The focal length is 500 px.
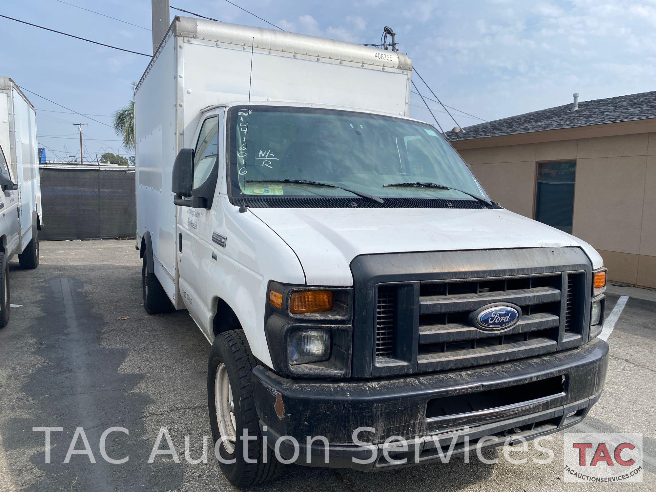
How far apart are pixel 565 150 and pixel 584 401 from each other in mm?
9397

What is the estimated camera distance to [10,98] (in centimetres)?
811

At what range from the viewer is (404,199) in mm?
3330

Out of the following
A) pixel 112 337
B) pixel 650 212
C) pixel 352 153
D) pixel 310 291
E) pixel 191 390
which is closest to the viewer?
pixel 310 291

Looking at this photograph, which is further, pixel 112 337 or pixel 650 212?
pixel 650 212

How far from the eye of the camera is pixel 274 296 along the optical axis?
7.69 feet

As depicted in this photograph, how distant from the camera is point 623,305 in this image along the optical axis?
26.4 ft

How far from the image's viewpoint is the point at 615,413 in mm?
4117

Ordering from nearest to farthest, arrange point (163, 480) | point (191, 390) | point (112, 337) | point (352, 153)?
point (163, 480) < point (352, 153) < point (191, 390) < point (112, 337)

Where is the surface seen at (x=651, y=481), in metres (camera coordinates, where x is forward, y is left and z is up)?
(3.16, -2.03, -1.48)

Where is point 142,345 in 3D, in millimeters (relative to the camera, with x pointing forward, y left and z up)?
(5484, 2022, -1083)

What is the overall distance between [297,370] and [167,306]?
470cm

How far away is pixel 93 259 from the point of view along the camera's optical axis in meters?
11.4

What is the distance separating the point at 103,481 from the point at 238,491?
2.70 ft

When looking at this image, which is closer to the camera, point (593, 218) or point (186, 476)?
point (186, 476)

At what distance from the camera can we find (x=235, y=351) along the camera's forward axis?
107 inches

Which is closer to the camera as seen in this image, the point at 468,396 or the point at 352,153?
the point at 468,396

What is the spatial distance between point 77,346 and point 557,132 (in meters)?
9.77

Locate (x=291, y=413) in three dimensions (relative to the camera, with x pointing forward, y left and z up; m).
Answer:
(2.21, 0.16, -0.74)

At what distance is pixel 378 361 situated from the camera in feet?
7.55

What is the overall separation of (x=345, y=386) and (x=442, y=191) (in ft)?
6.11

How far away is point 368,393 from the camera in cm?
220

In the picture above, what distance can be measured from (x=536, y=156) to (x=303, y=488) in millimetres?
10423
